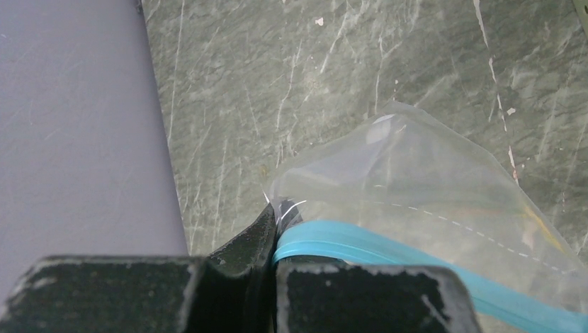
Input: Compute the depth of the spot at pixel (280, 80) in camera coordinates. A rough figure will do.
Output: Its depth is about 45 cm.
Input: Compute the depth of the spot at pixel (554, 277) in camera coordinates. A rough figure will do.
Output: Its depth is about 31 cm.
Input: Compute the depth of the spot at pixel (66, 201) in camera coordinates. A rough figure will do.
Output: Its depth is about 41 cm.
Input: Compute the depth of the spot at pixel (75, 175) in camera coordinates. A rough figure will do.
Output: Its depth is about 43 cm.
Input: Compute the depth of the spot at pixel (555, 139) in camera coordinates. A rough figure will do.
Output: Its depth is about 31 cm.
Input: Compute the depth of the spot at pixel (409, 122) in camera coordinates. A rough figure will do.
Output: Its depth is about 38 cm.
